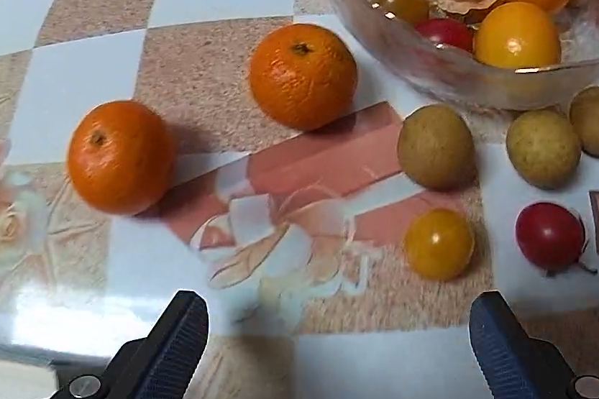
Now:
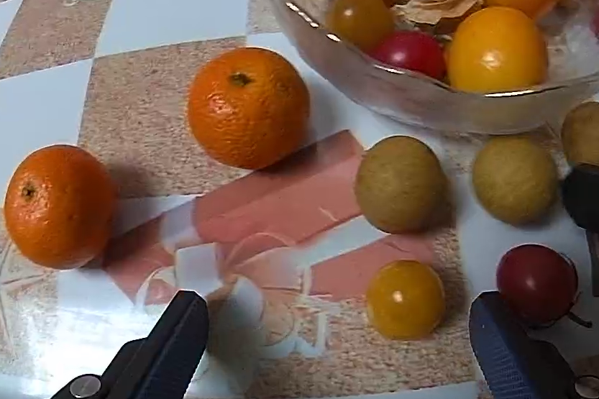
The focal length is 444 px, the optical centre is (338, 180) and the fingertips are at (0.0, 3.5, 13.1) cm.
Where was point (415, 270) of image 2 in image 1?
[449, 216]
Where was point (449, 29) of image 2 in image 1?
[477, 19]
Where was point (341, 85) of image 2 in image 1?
[386, 61]
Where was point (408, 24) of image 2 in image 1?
[440, 13]
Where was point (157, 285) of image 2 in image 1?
[211, 232]
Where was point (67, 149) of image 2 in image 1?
[132, 104]
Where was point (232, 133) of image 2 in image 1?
[294, 94]
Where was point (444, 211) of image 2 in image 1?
[471, 174]
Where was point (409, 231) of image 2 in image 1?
[441, 189]
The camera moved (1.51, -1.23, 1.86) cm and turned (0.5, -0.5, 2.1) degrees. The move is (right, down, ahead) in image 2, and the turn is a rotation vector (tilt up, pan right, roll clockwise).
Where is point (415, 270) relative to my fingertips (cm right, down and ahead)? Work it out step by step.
Same point in image 1: (449, 216)
Lens distortion: small
Corrected for the turn = (449, 216) rotated by (-0.5, 0.5, -2.1) degrees = (455, 216)
Shift in y = 216 - 270 = -54 px
Pixels from centre = 216 - 180 = 36 px
Depth = (focal length * move down - pixels from centre * move ahead) / shift = (444 * (-1.23) - 36 * 1.86) / (-54) = (-546.12 - 66.96) / (-54) = -613.08 / (-54) = 11.4 cm
Right of the camera = (x - centre x) * depth / focal length = (415 - 338) * 11.4 / 444 = 2.0 cm
Down from the camera = (y - centre y) * depth / focal length = (270 - 180) * 11.4 / 444 = 2.3 cm
From the fingertips = (right, down, depth) - fingertips = (2.0, 2.3, 11.4) - (0.0, 3.5, 13.1) = (2.0, -1.2, -1.7) cm
Between the fingers? maybe
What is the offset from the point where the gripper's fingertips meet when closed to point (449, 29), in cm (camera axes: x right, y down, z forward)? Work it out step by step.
Same point in image 1: (477, 19)
Lens distortion: too large to triangulate
Estimated depth ~ 13.8 cm
Right of the camera ~ 3.7 cm
Down from the camera ~ -5.0 cm
From the fingertips = (right, down, depth) - fingertips = (3.7, -5.0, 13.8) - (0.0, 3.5, 13.1) = (3.7, -8.5, 0.7) cm
Between the fingers? no
